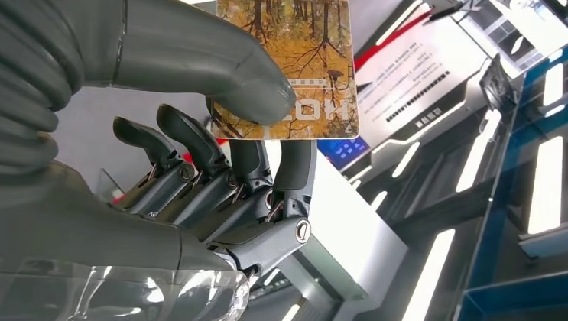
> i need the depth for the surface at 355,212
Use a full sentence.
The camera is separated from the surface at 355,212 by 149.5 inches.
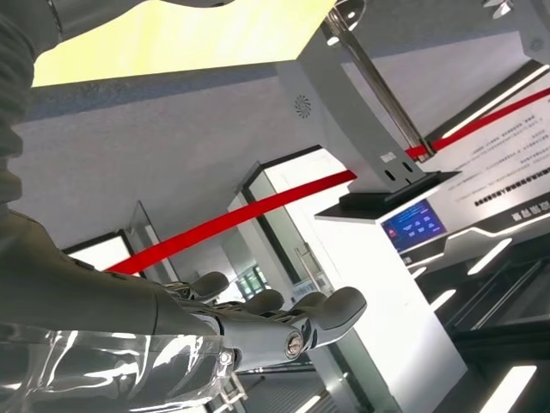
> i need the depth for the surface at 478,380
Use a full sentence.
The camera is separated from the surface at 478,380 by 131.2 inches.
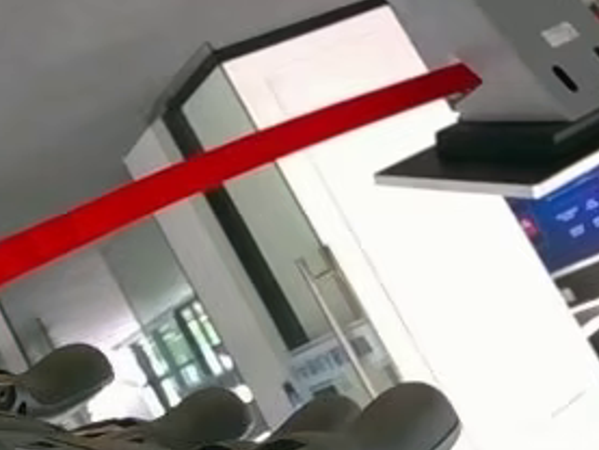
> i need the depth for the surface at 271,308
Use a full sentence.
The camera is separated from the surface at 271,308 by 152.0 inches.
